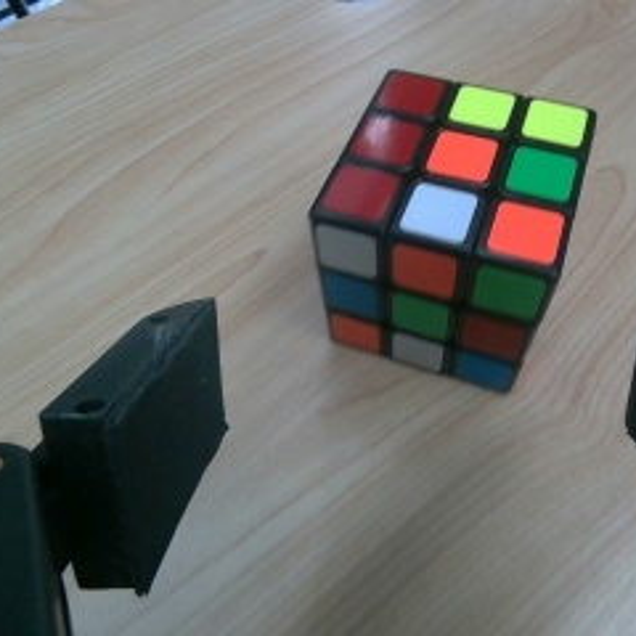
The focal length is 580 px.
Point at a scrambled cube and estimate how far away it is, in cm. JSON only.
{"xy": [446, 226], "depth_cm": 12.5}
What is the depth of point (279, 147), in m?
0.220
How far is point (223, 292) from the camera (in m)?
0.185
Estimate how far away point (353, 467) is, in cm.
15.4
